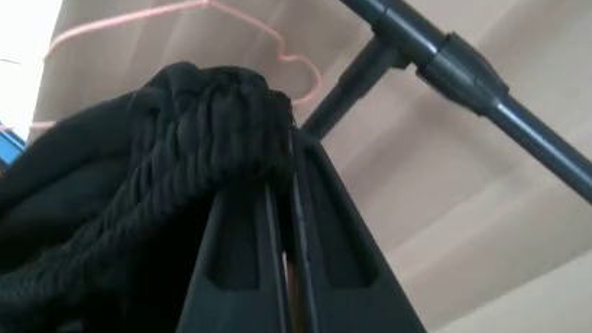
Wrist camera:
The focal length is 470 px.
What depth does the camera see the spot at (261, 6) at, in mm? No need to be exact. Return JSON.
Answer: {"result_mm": 587}
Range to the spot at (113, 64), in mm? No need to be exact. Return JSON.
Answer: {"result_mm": 770}
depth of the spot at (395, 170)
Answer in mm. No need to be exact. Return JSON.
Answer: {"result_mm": 684}
